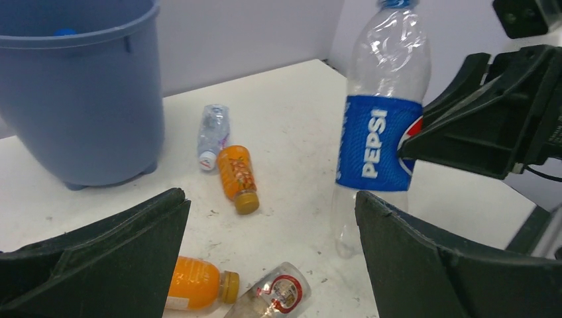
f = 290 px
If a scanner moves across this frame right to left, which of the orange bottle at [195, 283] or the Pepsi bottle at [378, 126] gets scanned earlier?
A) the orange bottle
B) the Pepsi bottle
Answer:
B
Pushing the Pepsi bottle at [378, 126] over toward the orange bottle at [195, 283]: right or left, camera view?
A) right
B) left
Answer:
B
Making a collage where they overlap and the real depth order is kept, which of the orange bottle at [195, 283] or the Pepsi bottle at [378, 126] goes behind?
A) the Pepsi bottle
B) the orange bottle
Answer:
B
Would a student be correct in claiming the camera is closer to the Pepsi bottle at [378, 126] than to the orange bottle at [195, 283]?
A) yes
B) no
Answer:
A
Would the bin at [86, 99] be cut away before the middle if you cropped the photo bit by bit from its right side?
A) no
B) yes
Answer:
A
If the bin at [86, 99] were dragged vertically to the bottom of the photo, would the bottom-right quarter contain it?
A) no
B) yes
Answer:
A
